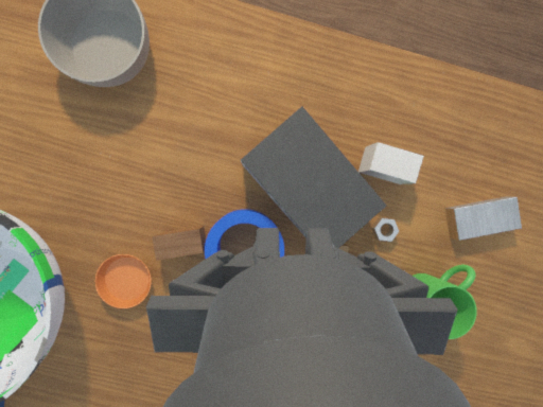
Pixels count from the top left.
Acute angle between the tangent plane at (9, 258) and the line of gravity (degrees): 90
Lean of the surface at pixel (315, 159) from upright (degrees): 90
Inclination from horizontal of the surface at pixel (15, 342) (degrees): 43
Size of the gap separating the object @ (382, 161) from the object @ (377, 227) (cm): 5.5
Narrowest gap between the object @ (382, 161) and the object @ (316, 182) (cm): 2.2
